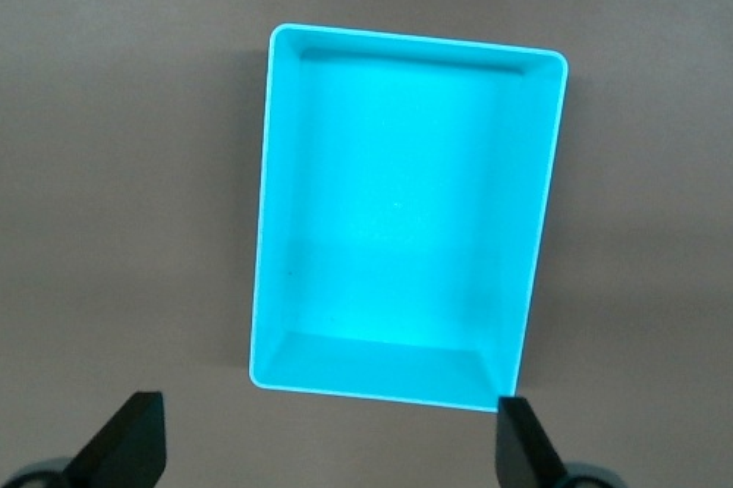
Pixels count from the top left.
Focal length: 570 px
end effector approach offset of the bin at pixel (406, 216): 41.3 cm
left or right from the fingertips to the bin: right
